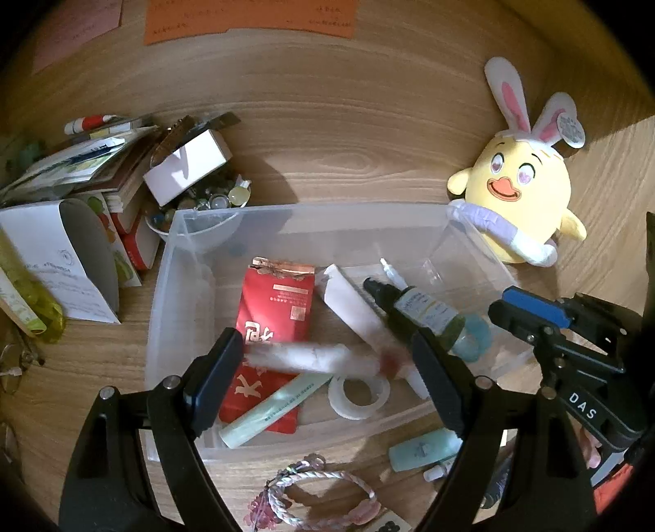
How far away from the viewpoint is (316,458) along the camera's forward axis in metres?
0.134

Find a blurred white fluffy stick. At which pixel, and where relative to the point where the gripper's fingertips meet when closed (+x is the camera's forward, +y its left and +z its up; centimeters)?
[311, 357], offset (2.3, 1.0, -2.5)

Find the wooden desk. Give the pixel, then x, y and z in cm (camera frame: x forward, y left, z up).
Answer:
(348, 135), at (26.3, -2.4, 14.9)

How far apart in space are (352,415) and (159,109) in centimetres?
32.1

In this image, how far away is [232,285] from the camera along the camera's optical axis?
218mm

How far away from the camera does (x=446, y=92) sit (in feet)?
0.766

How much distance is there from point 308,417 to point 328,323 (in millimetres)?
79

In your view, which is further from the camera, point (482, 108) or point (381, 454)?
point (482, 108)

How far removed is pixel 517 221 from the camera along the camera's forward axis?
0.226 meters

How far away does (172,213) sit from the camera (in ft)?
0.625

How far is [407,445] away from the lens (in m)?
0.137

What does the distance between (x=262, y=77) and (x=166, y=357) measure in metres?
0.248

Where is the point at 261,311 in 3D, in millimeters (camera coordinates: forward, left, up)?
(180, 49, -34)

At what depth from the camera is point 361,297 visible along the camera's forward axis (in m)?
0.215

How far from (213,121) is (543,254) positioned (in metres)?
0.366

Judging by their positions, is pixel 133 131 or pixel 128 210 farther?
pixel 128 210

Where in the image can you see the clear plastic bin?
[311, 210]

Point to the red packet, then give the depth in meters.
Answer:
(274, 310), 0.182 meters

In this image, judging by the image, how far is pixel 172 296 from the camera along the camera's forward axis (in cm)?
12.9

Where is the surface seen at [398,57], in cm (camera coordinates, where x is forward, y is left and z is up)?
(19.6, -7.8, 22.5)
